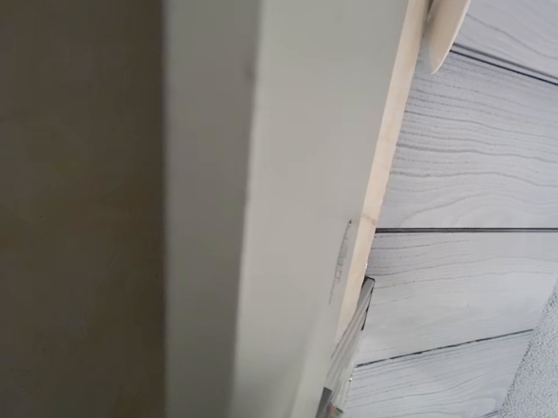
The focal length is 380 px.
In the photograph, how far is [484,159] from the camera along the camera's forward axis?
452mm

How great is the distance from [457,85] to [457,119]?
3.5cm

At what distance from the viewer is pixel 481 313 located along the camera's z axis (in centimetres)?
49.3

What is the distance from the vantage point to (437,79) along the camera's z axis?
428 millimetres

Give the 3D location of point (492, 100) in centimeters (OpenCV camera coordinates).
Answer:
(23.7, -11.3, 43.2)

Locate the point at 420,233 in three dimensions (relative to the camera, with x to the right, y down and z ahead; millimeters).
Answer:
(176, 30, 481)

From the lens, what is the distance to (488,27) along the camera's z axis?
41.3 cm

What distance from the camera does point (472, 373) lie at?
0.515m

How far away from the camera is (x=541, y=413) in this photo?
0.493 metres

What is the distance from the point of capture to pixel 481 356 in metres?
0.505

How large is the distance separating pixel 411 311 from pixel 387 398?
0.140 metres

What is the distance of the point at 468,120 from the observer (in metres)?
0.441

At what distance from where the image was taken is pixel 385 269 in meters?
0.503

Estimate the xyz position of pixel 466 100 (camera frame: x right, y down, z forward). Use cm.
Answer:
(21.0, -11.3, 43.5)
